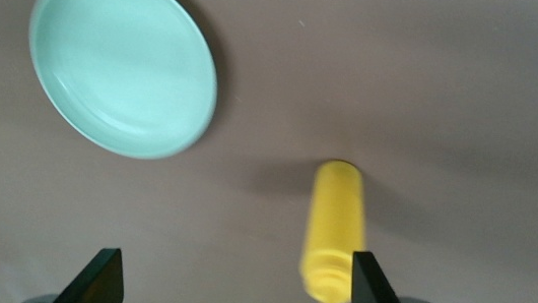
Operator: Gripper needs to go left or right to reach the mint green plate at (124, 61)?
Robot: Left
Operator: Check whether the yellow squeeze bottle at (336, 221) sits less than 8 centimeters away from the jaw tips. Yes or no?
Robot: No
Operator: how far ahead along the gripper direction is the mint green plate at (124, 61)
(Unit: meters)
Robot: Approximately 0.260 meters
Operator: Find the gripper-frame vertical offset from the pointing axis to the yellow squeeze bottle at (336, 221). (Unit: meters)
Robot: 0.049 meters down
